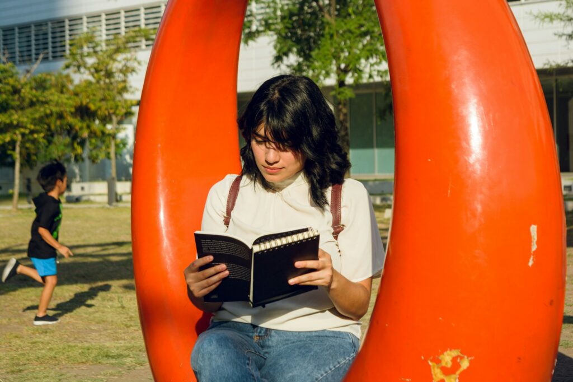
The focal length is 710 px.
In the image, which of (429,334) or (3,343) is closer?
(429,334)

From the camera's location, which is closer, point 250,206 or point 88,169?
point 250,206

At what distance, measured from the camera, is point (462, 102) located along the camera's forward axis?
1999 mm

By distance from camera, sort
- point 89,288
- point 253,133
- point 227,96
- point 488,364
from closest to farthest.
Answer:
point 488,364, point 253,133, point 227,96, point 89,288

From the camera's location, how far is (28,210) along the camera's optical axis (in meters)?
20.1

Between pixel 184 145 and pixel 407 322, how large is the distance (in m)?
1.57

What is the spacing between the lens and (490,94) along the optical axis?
1987 millimetres

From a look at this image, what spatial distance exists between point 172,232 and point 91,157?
2426cm

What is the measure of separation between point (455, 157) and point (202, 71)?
163cm

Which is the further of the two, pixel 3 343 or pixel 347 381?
pixel 3 343

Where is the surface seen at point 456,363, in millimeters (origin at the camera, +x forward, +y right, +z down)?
(1980, 476, 482)

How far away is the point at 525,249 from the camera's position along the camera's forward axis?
6.33ft

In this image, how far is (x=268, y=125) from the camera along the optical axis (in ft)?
8.43

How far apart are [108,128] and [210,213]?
2560 centimetres

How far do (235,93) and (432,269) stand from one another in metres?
1.75

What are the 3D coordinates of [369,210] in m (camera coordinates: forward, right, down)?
(2.61, 0.30, 0.07)

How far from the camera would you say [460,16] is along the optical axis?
2.04m

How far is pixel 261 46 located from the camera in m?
28.1

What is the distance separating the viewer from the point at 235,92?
136 inches

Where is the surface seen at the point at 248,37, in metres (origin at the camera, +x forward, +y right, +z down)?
(17.41, -0.94, -3.78)

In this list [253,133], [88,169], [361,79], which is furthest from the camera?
[88,169]

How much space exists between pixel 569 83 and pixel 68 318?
65.9 feet

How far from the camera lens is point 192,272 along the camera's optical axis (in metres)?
2.44
